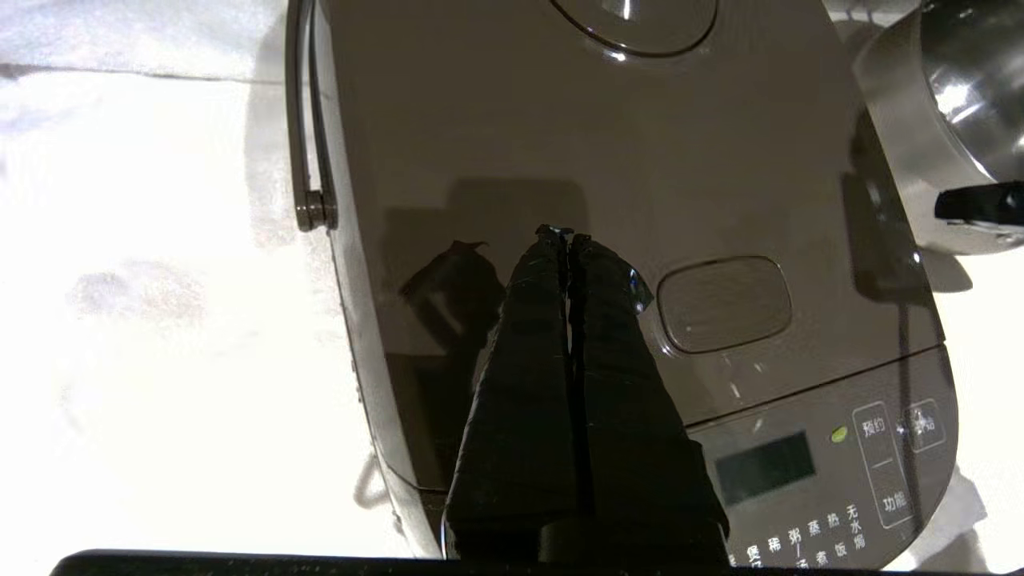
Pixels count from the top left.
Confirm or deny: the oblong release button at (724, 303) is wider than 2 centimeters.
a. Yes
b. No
a
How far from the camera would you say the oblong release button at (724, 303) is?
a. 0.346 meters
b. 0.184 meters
b
